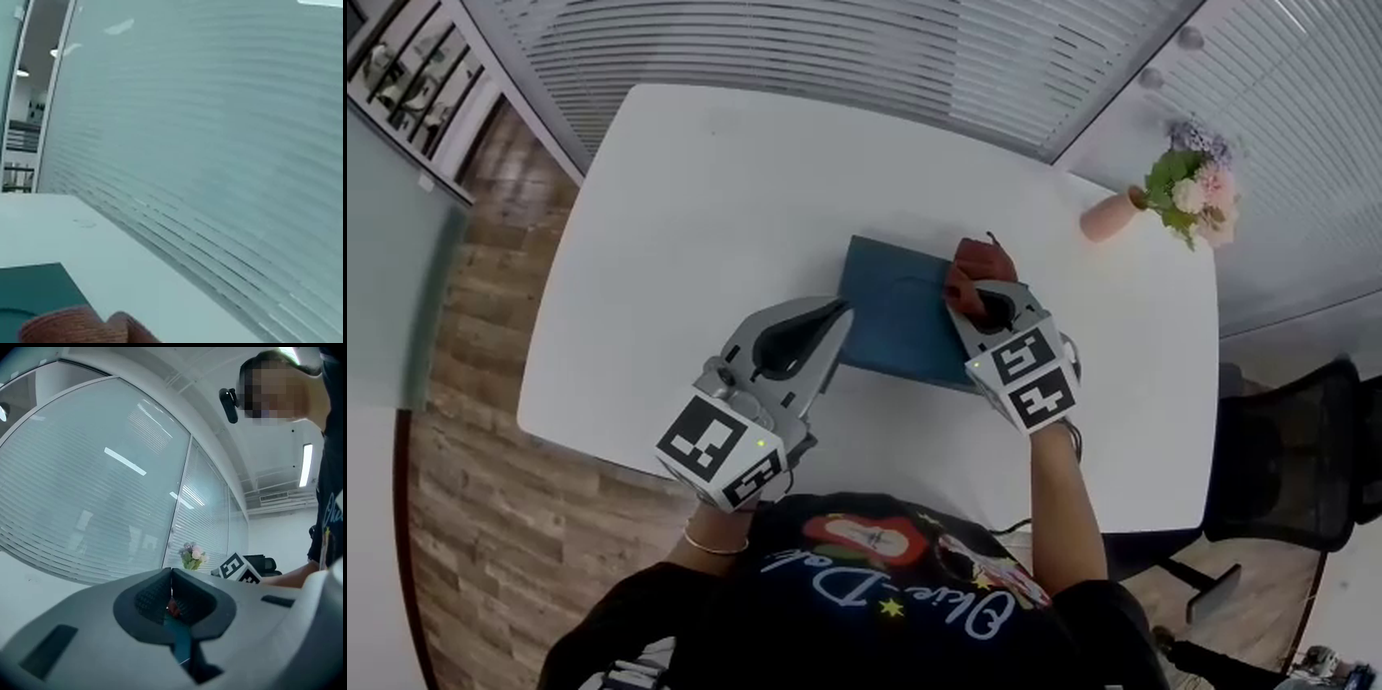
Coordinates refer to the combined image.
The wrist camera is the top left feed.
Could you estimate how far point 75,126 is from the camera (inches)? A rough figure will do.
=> 31
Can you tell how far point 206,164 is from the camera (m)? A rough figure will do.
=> 0.47
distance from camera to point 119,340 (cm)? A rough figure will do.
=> 6
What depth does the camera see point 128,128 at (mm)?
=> 616
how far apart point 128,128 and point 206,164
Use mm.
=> 245
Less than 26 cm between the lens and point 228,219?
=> no
